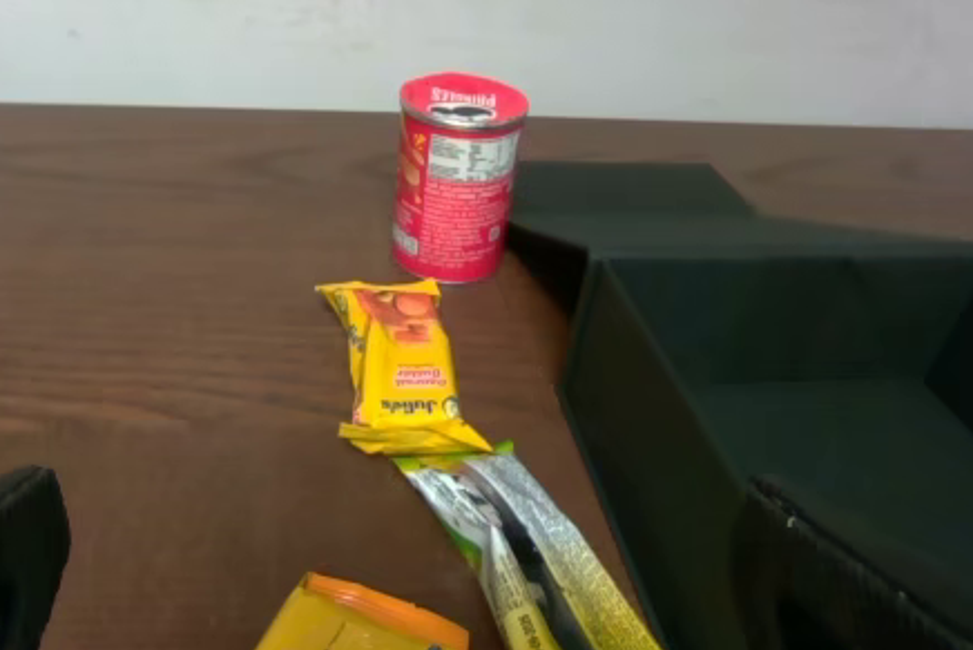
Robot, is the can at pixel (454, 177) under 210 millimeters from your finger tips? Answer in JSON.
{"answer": false}
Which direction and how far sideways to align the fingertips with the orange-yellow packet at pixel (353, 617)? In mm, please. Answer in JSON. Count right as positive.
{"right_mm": -12}
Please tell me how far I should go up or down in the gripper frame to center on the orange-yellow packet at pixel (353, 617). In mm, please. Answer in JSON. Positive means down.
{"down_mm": 132}
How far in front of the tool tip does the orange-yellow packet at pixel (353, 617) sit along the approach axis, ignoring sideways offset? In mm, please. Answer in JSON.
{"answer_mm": 83}
